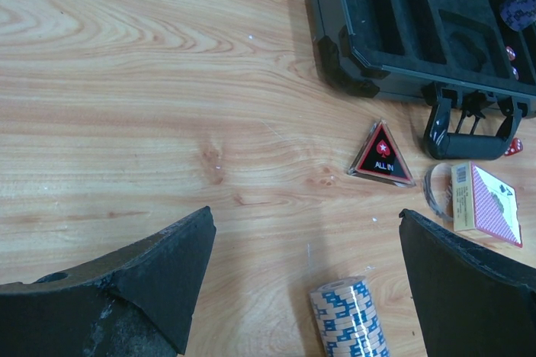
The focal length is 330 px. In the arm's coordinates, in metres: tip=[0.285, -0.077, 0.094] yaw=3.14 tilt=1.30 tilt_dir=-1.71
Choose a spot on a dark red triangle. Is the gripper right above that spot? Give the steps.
Dark red triangle: pixel (378, 165)
Going straight down, the gripper lands at: (250, 245)
Gap right in the picture ≈ 0.108 m
Gap up in the picture ≈ 0.077 m
Picture right, in the arm's axes = (cos(yaw), sin(yaw)) = (cos(3.14), sin(3.14)) = (-1.000, 0.002)
Picture up, in the arm's axes = (-sin(yaw), cos(yaw)) = (-0.002, -1.000)
Move = gap right * picture right + gap up * picture up = 0.108 * (-1.000, 0.002) + 0.077 * (-0.002, -1.000) = (-0.108, -0.077) m
Target = tip + move = (0.285, -0.077) + (-0.108, -0.077) = (0.177, -0.154) m
Distance to move = sqrt((-0.108)^2 + (-0.077)^2) = 0.133 m
Lined up (within 0.02 m)? 0.133 >= 0.02, so no
